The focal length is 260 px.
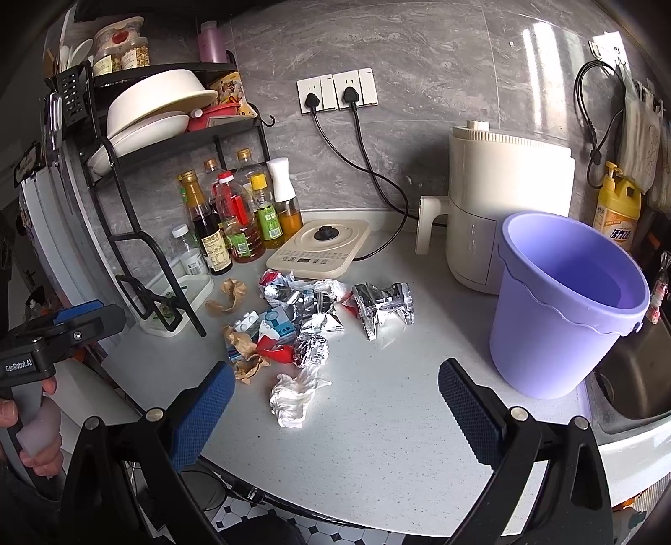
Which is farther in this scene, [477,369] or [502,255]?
[477,369]

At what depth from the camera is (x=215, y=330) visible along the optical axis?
16.15 inches

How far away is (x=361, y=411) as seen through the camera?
267 millimetres

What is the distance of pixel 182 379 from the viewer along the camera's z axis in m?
0.330

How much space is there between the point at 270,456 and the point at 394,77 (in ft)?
2.184

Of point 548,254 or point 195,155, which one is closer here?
point 548,254

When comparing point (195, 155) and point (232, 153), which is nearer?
point (195, 155)

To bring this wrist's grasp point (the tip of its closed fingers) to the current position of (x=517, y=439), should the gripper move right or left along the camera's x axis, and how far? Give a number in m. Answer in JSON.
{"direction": "right", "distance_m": 0.051}

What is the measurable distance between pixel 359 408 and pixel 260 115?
0.661m

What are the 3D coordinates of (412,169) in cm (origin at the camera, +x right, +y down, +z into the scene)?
(17.1, -26.1, 51.2)

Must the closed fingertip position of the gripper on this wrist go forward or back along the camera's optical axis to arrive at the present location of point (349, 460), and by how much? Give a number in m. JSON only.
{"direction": "forward", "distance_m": 0.092}

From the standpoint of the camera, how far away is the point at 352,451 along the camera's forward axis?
0.752 ft

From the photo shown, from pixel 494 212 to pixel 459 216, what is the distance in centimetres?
6.4

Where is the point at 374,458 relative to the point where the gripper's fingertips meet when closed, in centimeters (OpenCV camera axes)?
(3.8, 13.8, 8.9)

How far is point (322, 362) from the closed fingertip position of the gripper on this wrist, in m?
0.201

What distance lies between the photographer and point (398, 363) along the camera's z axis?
0.312 m

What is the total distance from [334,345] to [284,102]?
21.79 inches

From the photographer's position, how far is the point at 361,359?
0.327m

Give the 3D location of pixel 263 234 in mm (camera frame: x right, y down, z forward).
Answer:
(-174, -130, 602)

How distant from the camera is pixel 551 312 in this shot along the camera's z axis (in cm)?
15.2

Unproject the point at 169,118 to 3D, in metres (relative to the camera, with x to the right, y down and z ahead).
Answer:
(-0.258, -0.264, 0.272)

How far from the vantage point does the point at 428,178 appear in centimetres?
51.0

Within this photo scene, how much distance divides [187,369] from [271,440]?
194mm

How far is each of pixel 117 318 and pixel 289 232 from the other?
0.534m

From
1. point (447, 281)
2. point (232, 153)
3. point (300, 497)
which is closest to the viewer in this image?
point (300, 497)

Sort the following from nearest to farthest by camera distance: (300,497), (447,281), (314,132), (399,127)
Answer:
1. (300,497)
2. (447,281)
3. (399,127)
4. (314,132)

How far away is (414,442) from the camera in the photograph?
0.225m
